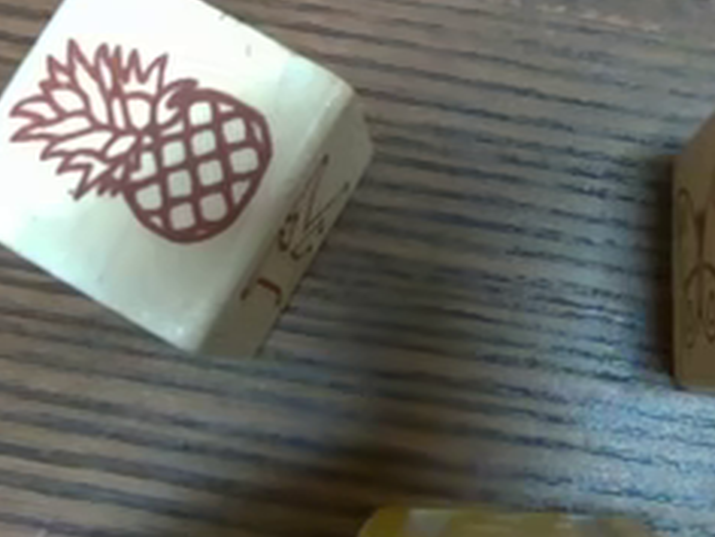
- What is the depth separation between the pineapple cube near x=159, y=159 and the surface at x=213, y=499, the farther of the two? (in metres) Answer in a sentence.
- The surface at x=213, y=499 sits 0.027 meters further back.
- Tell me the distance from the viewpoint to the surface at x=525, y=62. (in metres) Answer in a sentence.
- That's 0.127 meters.
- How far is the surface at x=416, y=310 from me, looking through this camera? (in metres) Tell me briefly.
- Looks like 0.123 meters.
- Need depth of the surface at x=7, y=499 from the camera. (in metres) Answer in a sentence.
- The camera is 0.128 meters from the surface at x=7, y=499.
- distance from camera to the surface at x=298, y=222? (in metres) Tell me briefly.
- 0.106 meters or so.
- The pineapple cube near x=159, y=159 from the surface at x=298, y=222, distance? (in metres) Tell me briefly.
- Around 0.016 meters, point to point.
